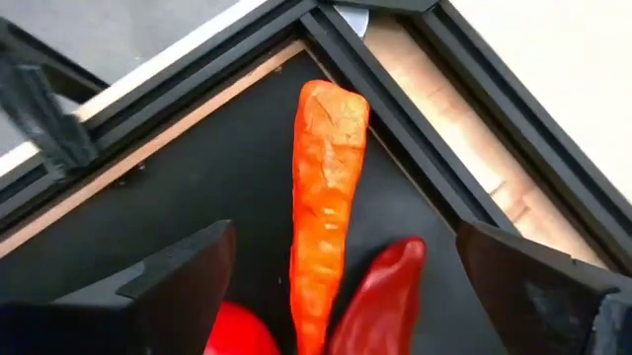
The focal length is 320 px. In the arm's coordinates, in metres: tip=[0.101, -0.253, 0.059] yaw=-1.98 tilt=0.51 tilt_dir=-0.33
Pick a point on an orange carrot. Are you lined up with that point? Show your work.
Orange carrot: pixel (321, 217)
Where the gripper would land: (349, 231)
Offset right in the image ≈ -0.011 m
Offset up in the image ≈ 0.006 m
Image right, in the arm's axes = (cos(yaw), sin(yaw)) = (cos(-1.98), sin(-1.98)) = (-0.398, -0.917)
Image up, in the arm's axes = (-sin(yaw), cos(yaw)) = (0.917, -0.398)
Move = offset right × image right + offset up × image up = -0.011 × (-0.398, -0.917) + 0.006 × (0.917, -0.398) = (0.010, 0.008) m
Goal = tip + move = (0.101, -0.253) + (0.010, 0.008) = (0.111, -0.245) m
Distance to move = √(0.010² + 0.008²) = 0.013 m
Lined up (within 0.02 m)? 0.013 < 0.02, so yes
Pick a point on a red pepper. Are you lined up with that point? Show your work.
Red pepper: pixel (380, 286)
Where the gripper would land: (349, 231)
Offset right in the image ≈ 0.016 m
Offset up in the image ≈ -0.028 m
Image right, in the arm's axes = (cos(yaw), sin(yaw)) = (cos(-1.98), sin(-1.98)) = (-0.398, -0.917)
Image up, in the arm's axes = (-sin(yaw), cos(yaw)) = (0.917, -0.398)
Move = offset right × image right + offset up × image up = 0.016 × (-0.398, -0.917) + (-0.028) × (0.917, -0.398) = (-0.032, -0.004) m
Goal = tip + move = (0.101, -0.253) + (-0.032, -0.004) = (0.069, -0.257) m
Distance to move = √((-0.032)² + (-0.004)²) = 0.032 m
Lined up (within 0.02 m)? 0.032 ≥ 0.02, so no
